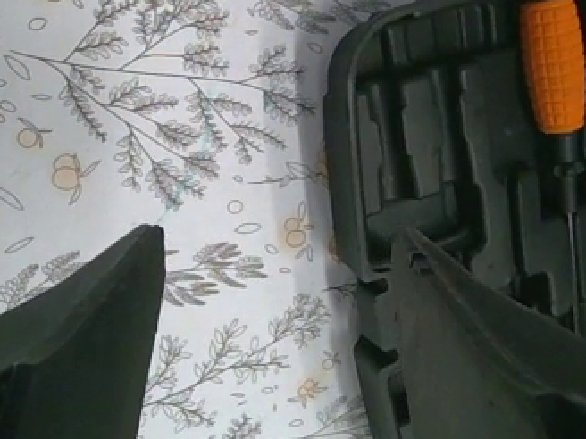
Prompt: Does the spot at pixel x=313, y=59 lie beyond 20 centimetres of the camera? Reply YES or NO.
Response: YES

Prompt: Which one is more distant from the lens: the spot at pixel x=283, y=313 or the spot at pixel x=13, y=50?
Response: the spot at pixel x=283, y=313

Prompt: The spot at pixel x=238, y=425 vs the spot at pixel x=122, y=59, which is nearer the lens?
Response: the spot at pixel x=122, y=59

Prompt: Along the viewing direction, how far away is the spot at pixel x=4, y=391?
Response: approximately 6.8 centimetres

